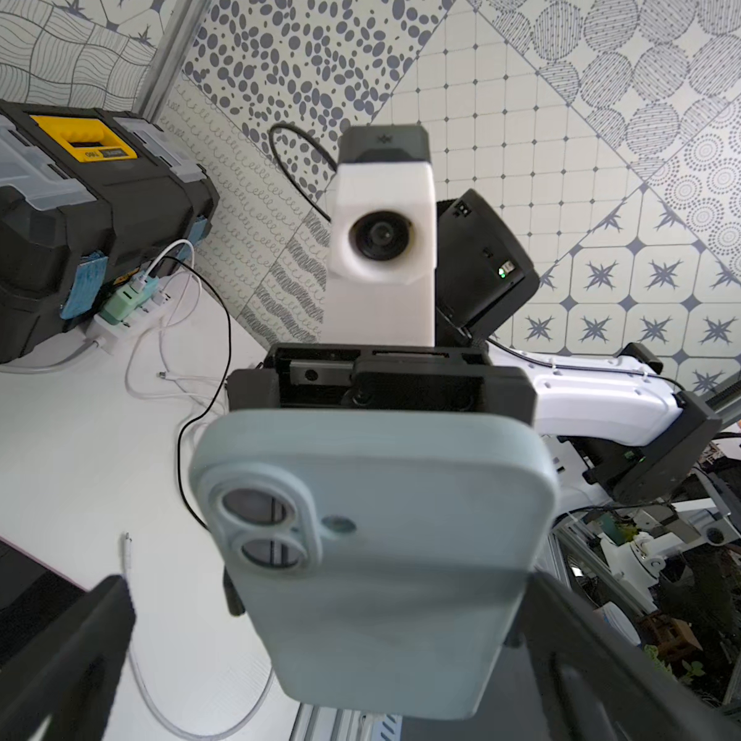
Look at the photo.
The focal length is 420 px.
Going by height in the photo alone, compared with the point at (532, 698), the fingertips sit higher.
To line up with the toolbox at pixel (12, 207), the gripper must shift left.
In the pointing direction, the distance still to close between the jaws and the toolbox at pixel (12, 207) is 0.334 m.
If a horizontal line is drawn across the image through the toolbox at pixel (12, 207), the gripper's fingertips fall below it.
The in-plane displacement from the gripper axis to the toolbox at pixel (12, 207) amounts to 0.287 m left and 0.034 m up.
